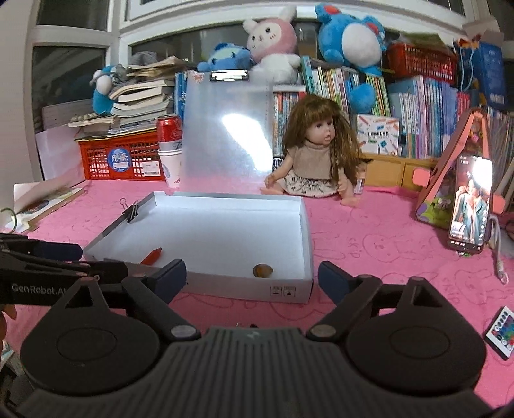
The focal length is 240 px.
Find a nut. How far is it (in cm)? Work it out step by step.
Position in the image: (262, 270)
Endpoints: (252, 271), (273, 271)
Size in the image = 273 − 252 = 21 px
Physical size ≈ 2.4 cm
Distance = focal length × physical size ÷ size in the image = 240 × 2.4 ÷ 21 = 27.4 cm
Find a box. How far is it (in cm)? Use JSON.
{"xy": [224, 286], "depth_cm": 24.3}
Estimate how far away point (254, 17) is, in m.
0.618
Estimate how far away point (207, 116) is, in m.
0.561
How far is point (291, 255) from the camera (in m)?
0.322
